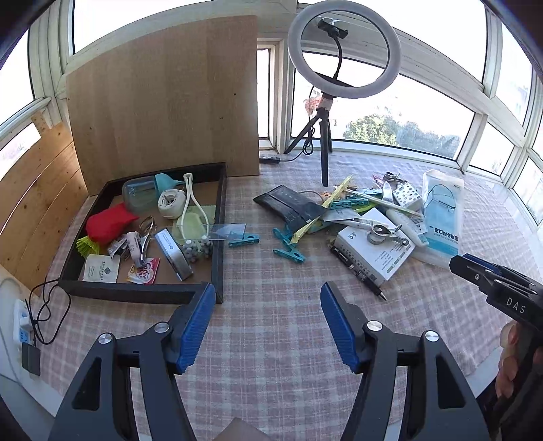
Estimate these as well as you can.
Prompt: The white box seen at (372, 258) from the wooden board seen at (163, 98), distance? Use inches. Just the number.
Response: 21.5

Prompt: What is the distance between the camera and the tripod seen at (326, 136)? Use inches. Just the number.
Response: 17.9

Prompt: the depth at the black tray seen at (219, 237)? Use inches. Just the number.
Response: 12.9

